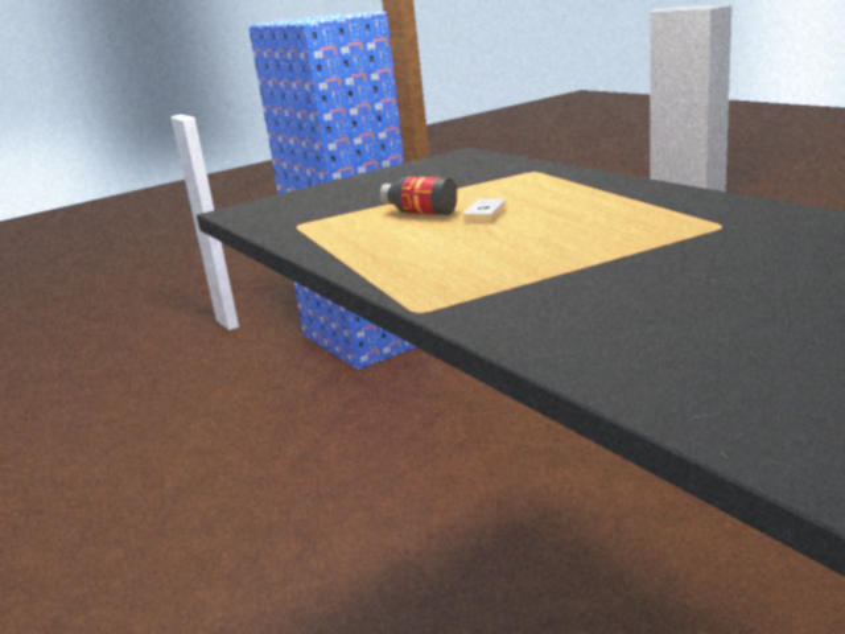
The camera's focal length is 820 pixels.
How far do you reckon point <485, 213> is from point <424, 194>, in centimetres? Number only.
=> 9.9
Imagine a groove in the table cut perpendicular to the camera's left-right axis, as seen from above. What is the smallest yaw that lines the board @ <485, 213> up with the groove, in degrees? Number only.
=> 24
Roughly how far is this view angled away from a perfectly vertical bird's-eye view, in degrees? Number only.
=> 67
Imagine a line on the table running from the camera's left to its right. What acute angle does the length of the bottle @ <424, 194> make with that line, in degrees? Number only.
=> 30
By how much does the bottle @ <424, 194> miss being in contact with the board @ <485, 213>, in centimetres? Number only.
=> 3.1
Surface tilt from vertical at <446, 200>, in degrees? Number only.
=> 0
